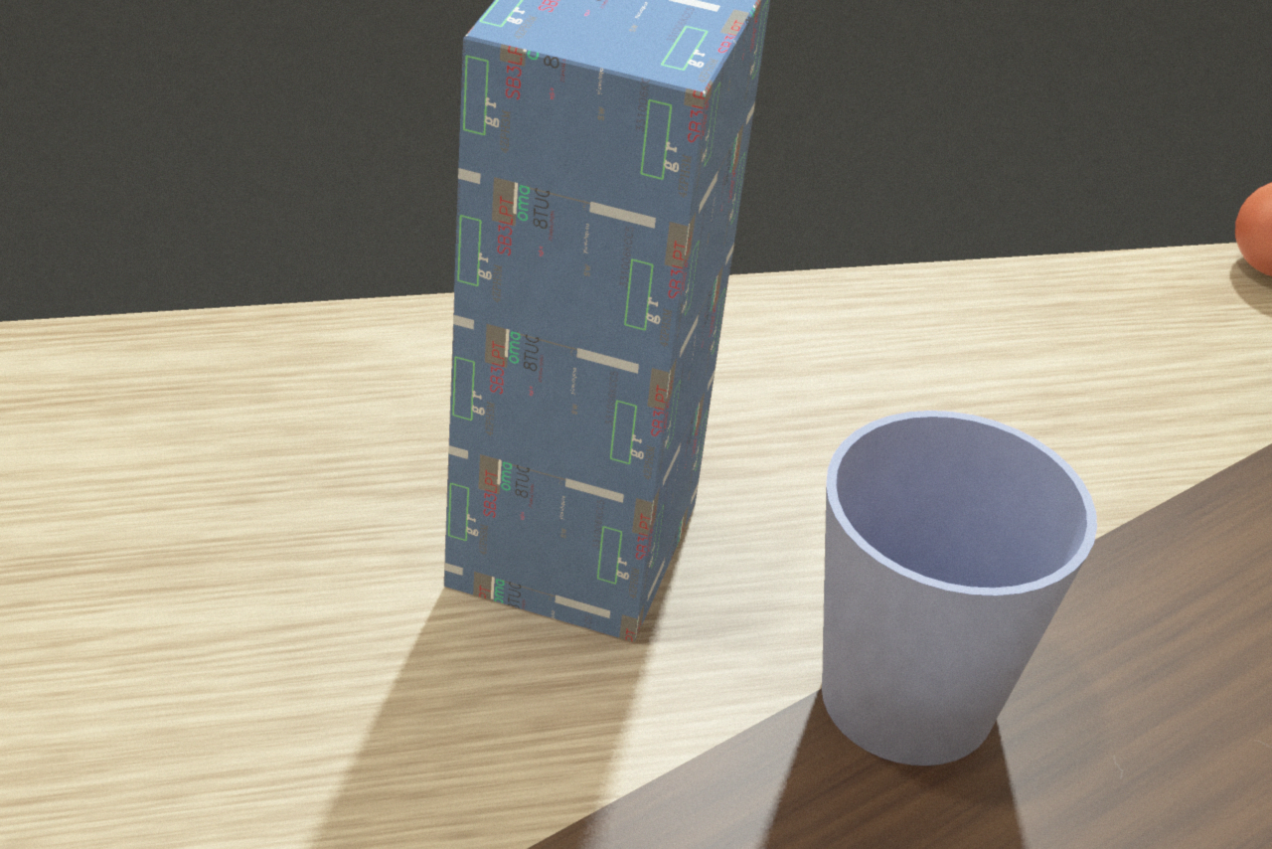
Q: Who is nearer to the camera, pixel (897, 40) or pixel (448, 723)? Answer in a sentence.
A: Of pixel (897, 40) and pixel (448, 723), the camera is closer to pixel (448, 723).
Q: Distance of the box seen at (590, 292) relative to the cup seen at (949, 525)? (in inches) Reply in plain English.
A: Straight-line distance, the cup seen at (949, 525) to the box seen at (590, 292): 6.1 inches.
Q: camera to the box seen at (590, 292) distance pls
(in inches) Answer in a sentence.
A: In this image, the depth of the box seen at (590, 292) is roughly 22.5 inches.
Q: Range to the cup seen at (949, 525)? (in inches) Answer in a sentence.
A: The cup seen at (949, 525) appears at a camera distance of 25.2 inches.
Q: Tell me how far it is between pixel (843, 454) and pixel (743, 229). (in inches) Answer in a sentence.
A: Going straight from pixel (843, 454) to pixel (743, 229) covers 70.5 inches.
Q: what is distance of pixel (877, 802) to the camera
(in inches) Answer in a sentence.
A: In this image, the depth of pixel (877, 802) is roughly 24.1 inches.
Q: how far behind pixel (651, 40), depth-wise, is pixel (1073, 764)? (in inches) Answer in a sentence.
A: The depth gap between pixel (651, 40) and the farther pixel (1073, 764) is 3.7 inches.
